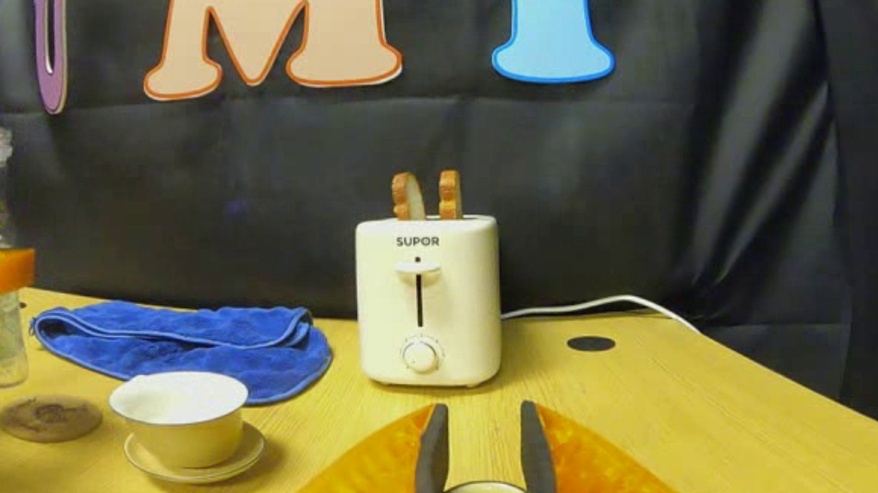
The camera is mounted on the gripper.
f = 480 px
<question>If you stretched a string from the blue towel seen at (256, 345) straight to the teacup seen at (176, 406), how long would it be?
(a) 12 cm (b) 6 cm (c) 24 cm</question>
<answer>(c)</answer>
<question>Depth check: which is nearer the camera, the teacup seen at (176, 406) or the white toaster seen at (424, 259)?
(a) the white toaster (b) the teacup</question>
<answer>(b)</answer>
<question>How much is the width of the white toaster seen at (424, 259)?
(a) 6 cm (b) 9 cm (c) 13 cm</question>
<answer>(c)</answer>
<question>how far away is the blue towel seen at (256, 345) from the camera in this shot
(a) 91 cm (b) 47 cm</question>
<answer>(b)</answer>
